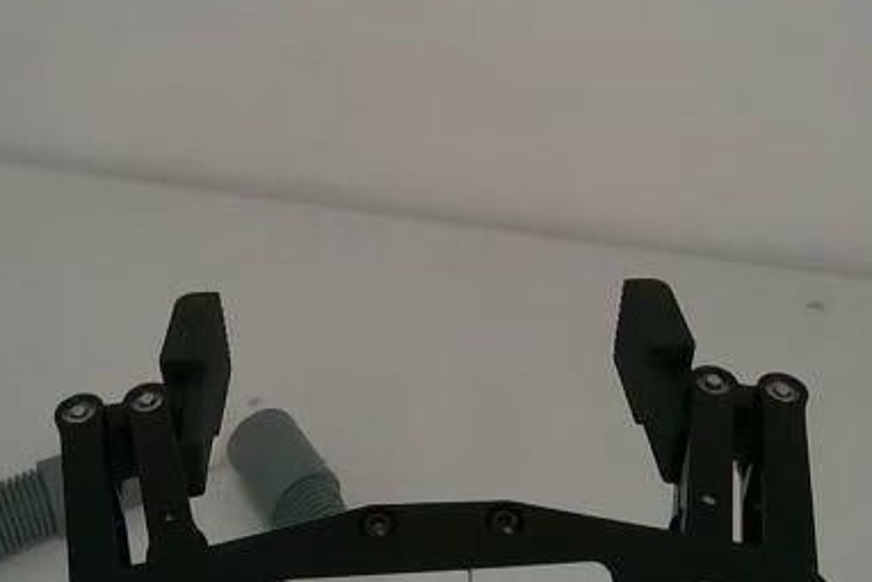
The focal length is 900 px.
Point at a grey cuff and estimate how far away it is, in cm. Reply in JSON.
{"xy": [279, 457], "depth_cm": 30.2}
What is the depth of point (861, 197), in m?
0.424
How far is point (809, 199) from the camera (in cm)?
43.0
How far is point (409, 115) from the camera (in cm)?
45.2
